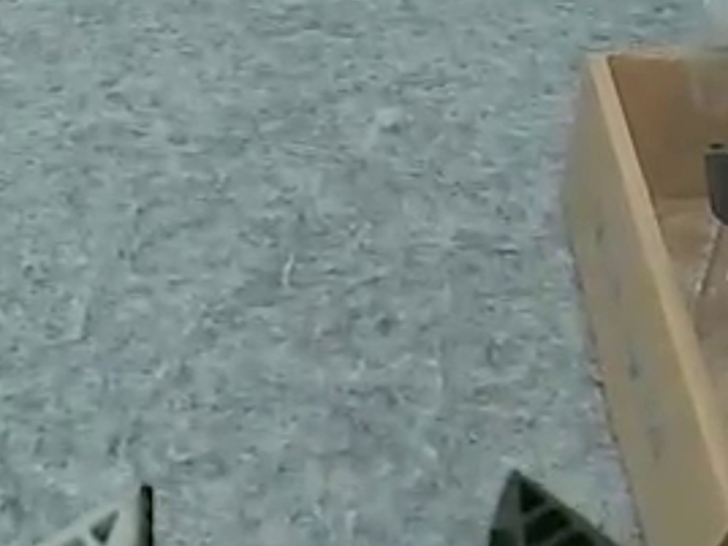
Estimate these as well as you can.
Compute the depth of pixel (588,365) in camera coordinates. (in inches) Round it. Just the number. 14
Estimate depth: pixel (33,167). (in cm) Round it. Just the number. 42
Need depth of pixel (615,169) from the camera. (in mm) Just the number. 335
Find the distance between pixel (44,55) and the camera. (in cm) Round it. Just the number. 47
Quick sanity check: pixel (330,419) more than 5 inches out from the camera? Yes.
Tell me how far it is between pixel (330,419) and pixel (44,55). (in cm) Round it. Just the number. 22
